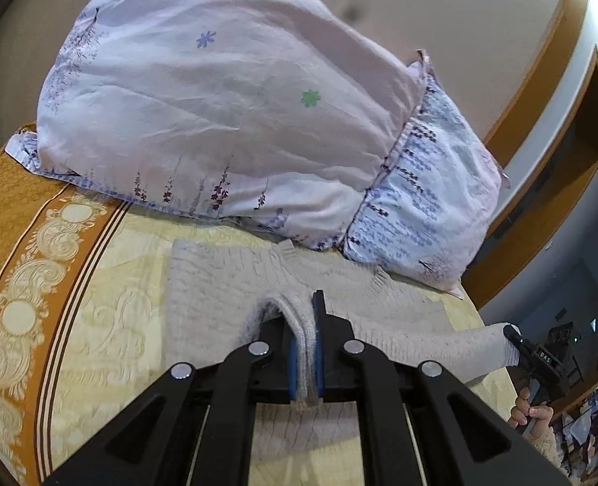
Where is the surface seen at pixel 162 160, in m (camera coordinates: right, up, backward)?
(-0.145, 0.086, -0.228)

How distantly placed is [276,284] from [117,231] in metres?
0.201

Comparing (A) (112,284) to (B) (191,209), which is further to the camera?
(B) (191,209)

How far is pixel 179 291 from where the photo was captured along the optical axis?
0.220 meters

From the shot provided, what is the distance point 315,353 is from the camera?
0.274 feet

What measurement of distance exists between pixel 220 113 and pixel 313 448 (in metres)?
0.328

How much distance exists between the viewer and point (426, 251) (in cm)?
44.0

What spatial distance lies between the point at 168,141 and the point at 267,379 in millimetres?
241

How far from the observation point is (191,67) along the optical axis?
180 millimetres

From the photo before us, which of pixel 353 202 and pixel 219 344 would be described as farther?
pixel 353 202

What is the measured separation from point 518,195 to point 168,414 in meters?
1.052

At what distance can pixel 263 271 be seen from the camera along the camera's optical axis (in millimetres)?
303

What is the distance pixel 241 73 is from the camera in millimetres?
200

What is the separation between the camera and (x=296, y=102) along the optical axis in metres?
0.243

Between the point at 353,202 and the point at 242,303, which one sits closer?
the point at 242,303

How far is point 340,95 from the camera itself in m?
0.262

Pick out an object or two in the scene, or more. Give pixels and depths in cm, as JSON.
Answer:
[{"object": "beige knit sweater", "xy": [209, 294], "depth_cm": 23.8}]

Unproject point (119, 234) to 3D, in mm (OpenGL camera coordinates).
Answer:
(-202, 9, -232)
